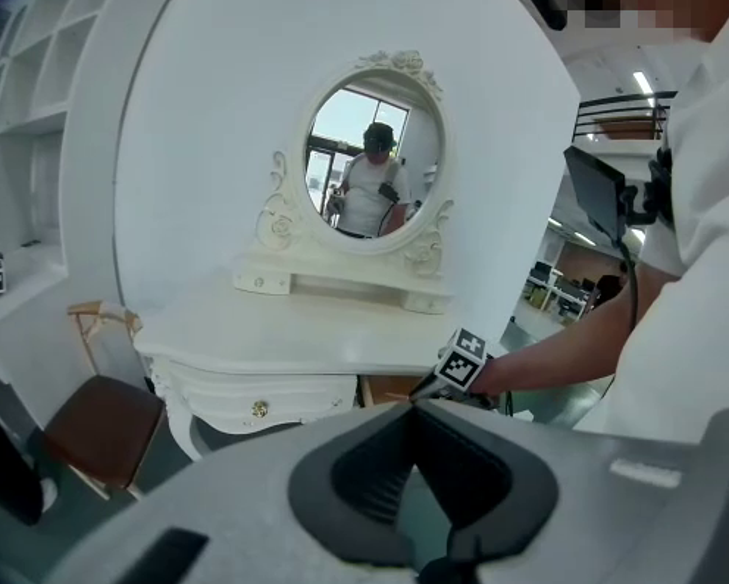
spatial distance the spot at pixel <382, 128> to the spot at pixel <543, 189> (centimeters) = 80.7
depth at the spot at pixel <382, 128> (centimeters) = 68.7
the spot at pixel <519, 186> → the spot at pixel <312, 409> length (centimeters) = 114.2
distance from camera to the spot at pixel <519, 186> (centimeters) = 78.6
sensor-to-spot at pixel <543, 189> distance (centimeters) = 80.5
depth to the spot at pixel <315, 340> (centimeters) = 53.7
